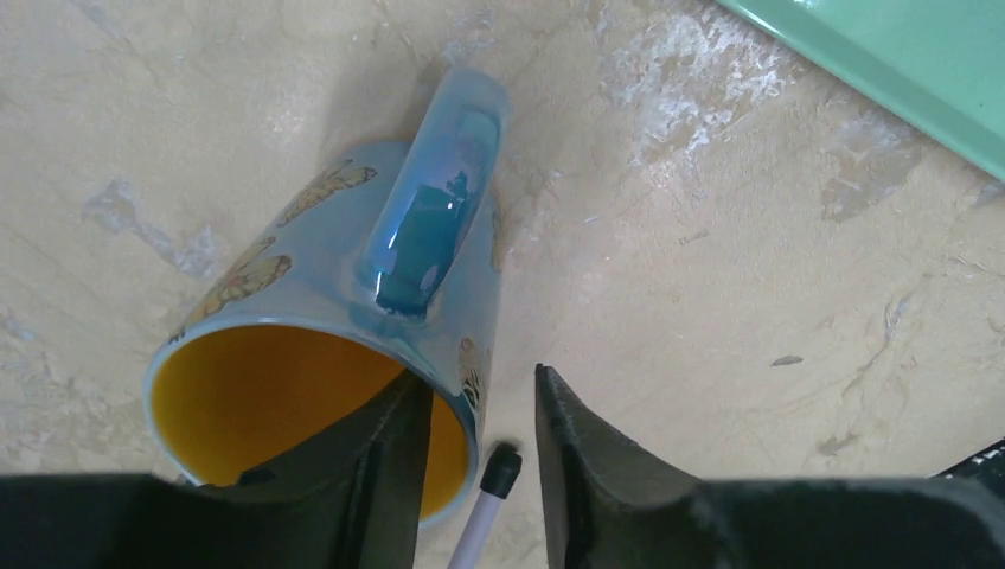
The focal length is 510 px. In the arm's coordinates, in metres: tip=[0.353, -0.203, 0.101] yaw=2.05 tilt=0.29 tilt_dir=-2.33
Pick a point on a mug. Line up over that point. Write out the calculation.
Mug: pixel (353, 301)
Spot straight below the gripper: (482, 372)
Error right in the picture ~ -0.024 m
Error up in the picture ~ 0.038 m
Picture right, in the arm's axes = (cos(yaw), sin(yaw)) = (cos(2.05), sin(2.05)) = (-0.461, 0.887)
Picture up, in the arm's axes = (-sin(yaw), cos(yaw)) = (-0.887, -0.461)
Move = error right * picture right + error up * picture up = -0.024 * (-0.461, 0.887) + 0.038 * (-0.887, -0.461) = (-0.023, -0.039) m
Goal = tip + move = (0.353, -0.203) + (-0.023, -0.039) = (0.330, -0.242) m
Length of the move = sqrt((-0.023)**2 + (-0.039)**2) = 0.045 m
Lined up to begin with (within 0.02 m)? 0.045 >= 0.02, so no
